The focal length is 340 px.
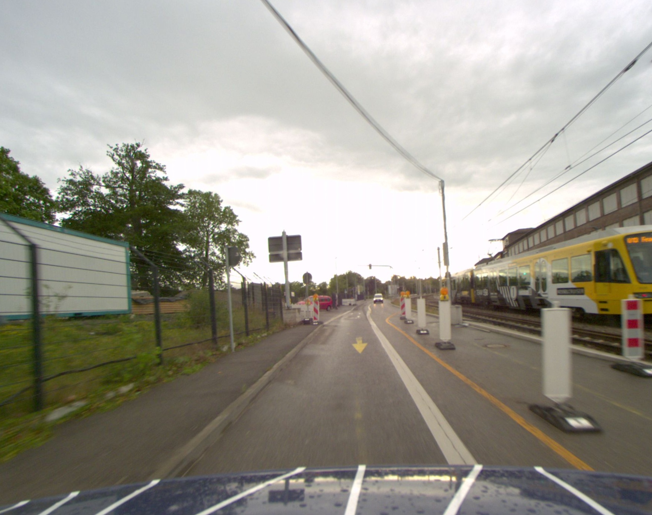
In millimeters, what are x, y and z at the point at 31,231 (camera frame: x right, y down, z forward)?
(-8103, -644, 10717)

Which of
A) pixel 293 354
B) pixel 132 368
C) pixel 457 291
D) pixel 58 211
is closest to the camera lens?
pixel 132 368

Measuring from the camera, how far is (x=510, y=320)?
16.4 meters

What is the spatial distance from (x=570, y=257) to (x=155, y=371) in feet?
53.7

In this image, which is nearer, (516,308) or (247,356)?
(247,356)

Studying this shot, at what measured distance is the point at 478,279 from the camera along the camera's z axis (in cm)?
2857

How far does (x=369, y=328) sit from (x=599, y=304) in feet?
31.4

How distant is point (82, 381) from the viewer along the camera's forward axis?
16.6 feet

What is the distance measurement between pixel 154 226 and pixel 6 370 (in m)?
53.7

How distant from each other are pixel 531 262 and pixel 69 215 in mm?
57859

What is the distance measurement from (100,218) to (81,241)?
149 feet

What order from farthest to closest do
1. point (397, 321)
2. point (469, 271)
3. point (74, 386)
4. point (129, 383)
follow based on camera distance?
point (469, 271), point (397, 321), point (129, 383), point (74, 386)

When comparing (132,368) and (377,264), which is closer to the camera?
(132,368)

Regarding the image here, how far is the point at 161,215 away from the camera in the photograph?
57046mm

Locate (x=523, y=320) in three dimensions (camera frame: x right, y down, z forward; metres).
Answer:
(9.88, 3.14, 15.87)

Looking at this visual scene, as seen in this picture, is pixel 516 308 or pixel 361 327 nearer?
pixel 361 327

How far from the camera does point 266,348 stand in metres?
10.6

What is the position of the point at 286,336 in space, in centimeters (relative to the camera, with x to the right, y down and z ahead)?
(-149, 317, 1369)

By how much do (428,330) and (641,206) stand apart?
46.7 m

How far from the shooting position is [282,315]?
16634mm

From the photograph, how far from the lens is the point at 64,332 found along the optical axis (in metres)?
9.43

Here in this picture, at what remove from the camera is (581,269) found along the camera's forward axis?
685 inches

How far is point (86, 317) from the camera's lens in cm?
1206
